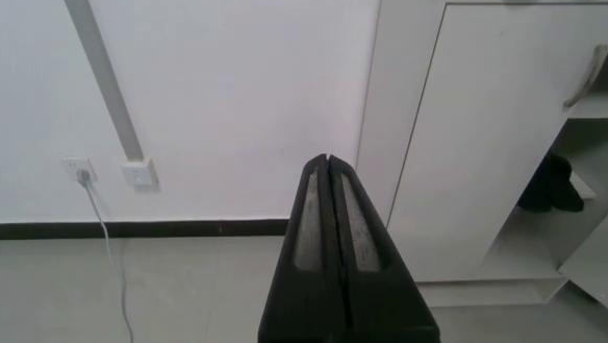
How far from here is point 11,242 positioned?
836 mm

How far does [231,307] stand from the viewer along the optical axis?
2.482 feet

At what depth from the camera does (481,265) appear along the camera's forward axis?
29.09 inches

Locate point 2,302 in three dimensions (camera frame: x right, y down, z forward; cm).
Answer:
(-68.3, 29.7, 73.1)

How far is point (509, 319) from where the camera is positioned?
2.561ft

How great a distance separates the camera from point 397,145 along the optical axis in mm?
503

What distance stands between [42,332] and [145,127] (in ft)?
1.624

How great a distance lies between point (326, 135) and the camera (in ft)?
2.371

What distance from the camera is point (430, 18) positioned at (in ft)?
1.230

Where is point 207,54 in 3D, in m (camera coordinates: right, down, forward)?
(-0.173, -0.207, 0.602)

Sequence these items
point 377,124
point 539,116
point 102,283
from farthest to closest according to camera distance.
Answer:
point 102,283 > point 377,124 > point 539,116

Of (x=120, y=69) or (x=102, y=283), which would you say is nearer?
(x=120, y=69)

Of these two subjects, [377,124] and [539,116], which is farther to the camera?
[377,124]

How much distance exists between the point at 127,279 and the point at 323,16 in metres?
0.723

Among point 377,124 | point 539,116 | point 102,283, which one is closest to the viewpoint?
point 539,116

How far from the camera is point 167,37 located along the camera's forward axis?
579 millimetres

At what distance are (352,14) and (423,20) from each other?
0.215m

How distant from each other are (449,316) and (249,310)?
0.466m

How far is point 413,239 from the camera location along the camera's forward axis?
0.605m

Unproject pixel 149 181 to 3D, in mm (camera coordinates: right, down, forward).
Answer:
(-345, 24, 739)

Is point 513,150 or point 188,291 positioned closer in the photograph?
point 513,150

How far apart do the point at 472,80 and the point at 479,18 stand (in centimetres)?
7.2

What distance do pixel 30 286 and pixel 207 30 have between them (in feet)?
2.364
